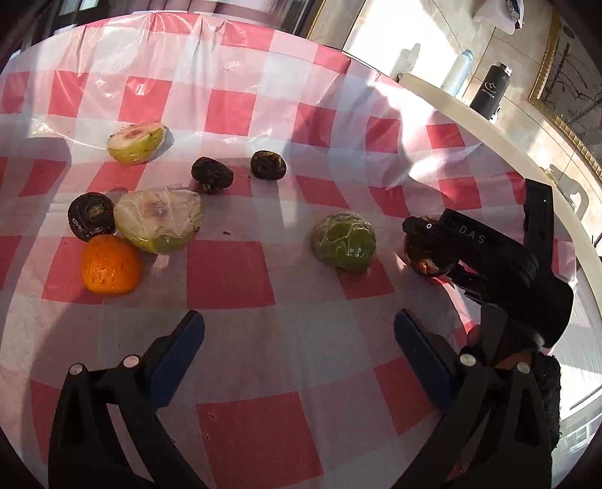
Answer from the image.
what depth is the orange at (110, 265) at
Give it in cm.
The orange at (110, 265) sits about 8.8 cm away.

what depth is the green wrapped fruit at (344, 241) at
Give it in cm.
The green wrapped fruit at (344, 241) sits about 17.5 cm away.

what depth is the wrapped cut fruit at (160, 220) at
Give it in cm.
The wrapped cut fruit at (160, 220) sits about 11.9 cm away.

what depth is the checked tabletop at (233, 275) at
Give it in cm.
The checked tabletop at (233, 275) sits about 15.0 cm away.

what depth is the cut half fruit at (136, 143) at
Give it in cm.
The cut half fruit at (136, 143) sits about 16.0 cm away.

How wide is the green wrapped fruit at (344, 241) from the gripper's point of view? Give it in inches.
I'd put it at 2.2 in.

